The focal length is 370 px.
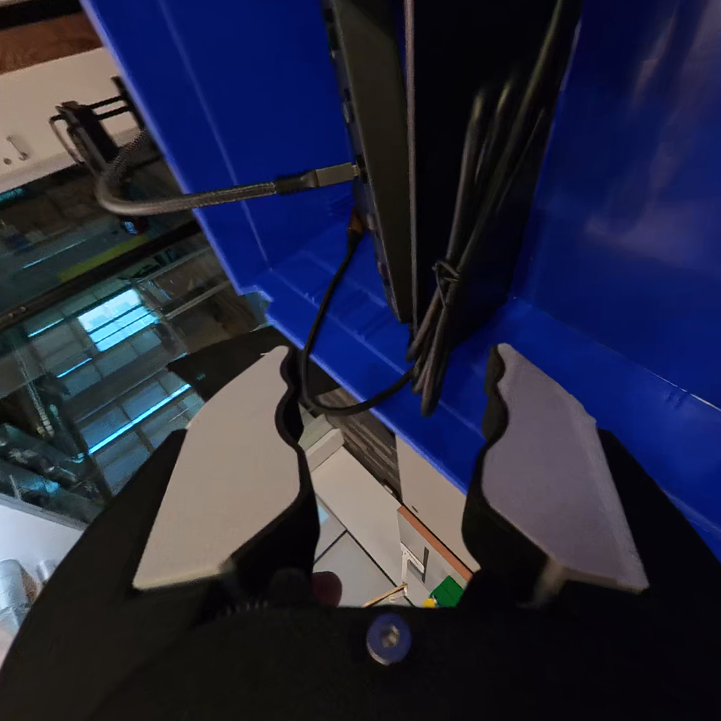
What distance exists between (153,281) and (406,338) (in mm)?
4409

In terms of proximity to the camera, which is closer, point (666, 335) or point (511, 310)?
point (666, 335)

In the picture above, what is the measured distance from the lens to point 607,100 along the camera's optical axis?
0.122 metres

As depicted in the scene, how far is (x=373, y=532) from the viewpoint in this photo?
4.616 m

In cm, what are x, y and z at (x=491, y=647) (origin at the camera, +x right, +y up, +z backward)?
(1.7, -3.7, -4.5)

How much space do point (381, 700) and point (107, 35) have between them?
0.751ft

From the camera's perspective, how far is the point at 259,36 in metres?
0.191

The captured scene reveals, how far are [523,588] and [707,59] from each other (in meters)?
0.145

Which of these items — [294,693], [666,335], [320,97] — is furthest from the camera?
[320,97]

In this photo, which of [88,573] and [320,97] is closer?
[88,573]

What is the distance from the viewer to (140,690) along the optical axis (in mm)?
45

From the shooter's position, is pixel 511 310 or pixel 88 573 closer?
pixel 88 573

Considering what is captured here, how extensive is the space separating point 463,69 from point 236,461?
11.1 centimetres

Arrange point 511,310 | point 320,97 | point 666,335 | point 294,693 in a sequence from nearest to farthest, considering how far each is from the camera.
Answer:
1. point 294,693
2. point 666,335
3. point 511,310
4. point 320,97

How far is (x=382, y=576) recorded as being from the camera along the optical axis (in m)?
4.295

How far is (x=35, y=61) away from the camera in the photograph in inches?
70.39

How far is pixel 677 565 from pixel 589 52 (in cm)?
14.8

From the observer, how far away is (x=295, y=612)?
0.051 metres

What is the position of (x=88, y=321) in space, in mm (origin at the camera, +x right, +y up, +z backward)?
(-3071, 410, -4640)

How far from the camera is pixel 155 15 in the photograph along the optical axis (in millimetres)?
168

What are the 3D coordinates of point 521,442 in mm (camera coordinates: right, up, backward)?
(37, -19, -81)

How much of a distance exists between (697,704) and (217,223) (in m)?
0.255

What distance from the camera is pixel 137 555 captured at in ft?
0.212
